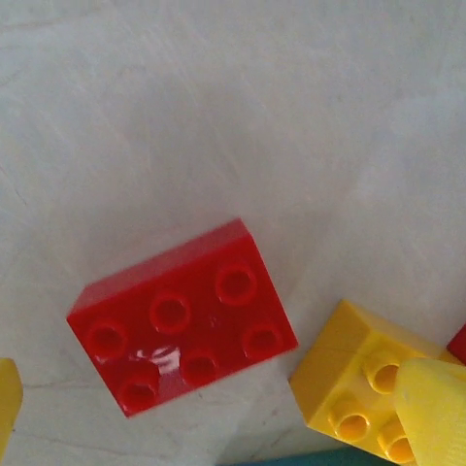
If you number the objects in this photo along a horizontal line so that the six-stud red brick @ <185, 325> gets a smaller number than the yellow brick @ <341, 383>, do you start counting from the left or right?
left
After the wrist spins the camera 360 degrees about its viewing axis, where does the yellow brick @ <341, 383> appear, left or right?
right
